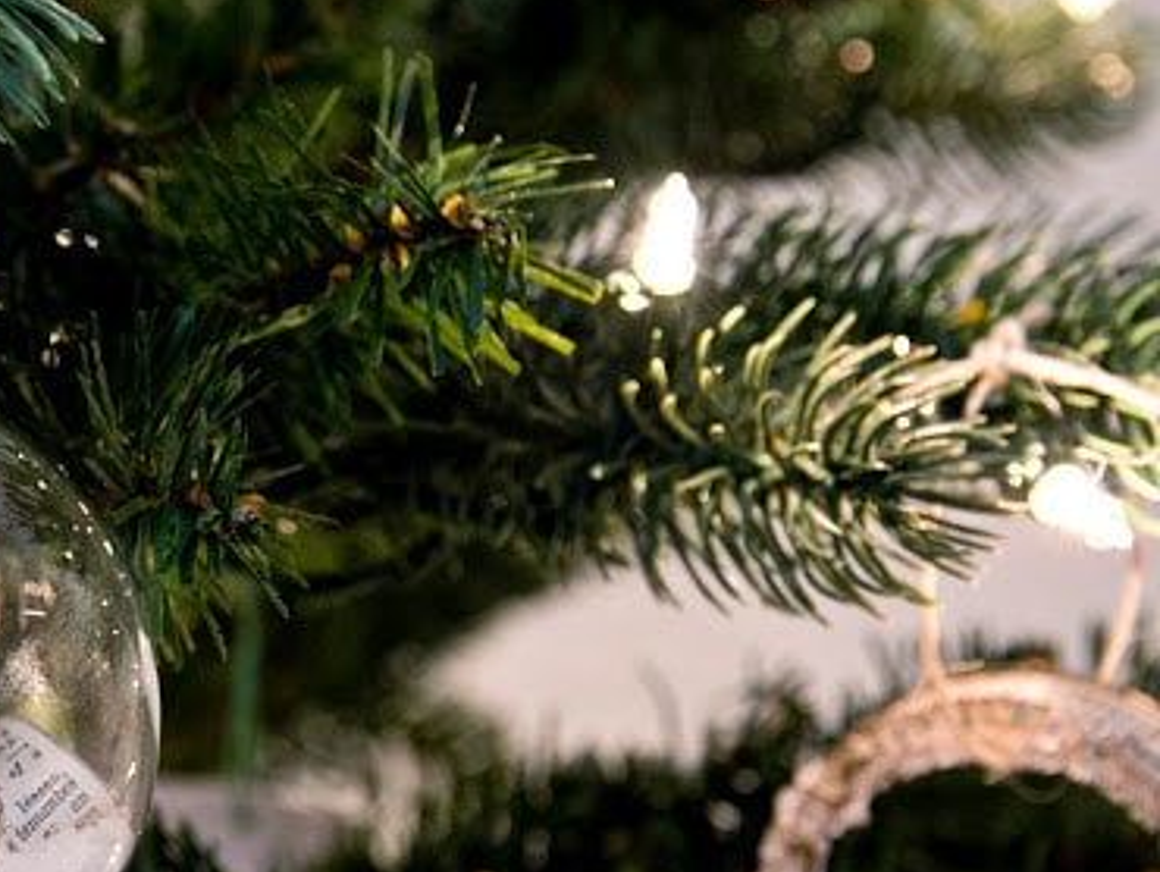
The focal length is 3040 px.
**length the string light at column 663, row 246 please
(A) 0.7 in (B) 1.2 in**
A

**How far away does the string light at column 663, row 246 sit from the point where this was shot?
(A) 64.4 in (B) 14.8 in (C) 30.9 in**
B

